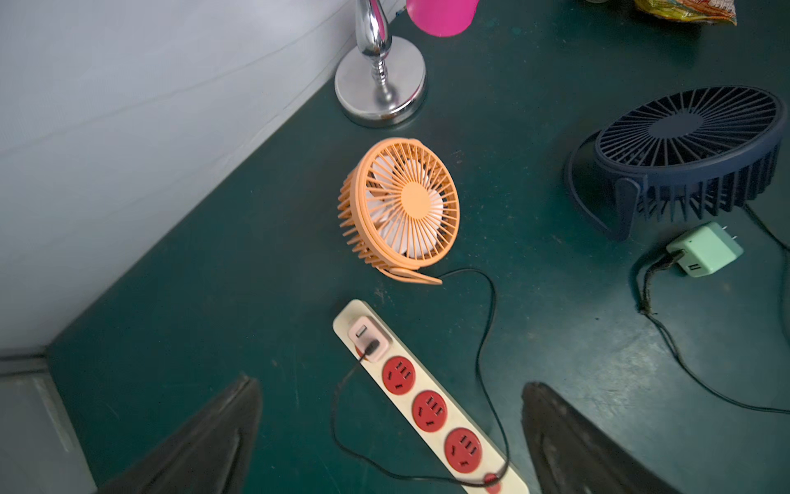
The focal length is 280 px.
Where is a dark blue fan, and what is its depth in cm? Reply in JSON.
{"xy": [687, 155], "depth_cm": 24.3}
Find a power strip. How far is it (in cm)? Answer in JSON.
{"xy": [448, 431], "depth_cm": 27.9}
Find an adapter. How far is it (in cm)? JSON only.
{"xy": [712, 249], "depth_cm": 28.7}
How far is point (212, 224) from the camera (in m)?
0.413
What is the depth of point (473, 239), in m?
0.354
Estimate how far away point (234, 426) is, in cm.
8.4
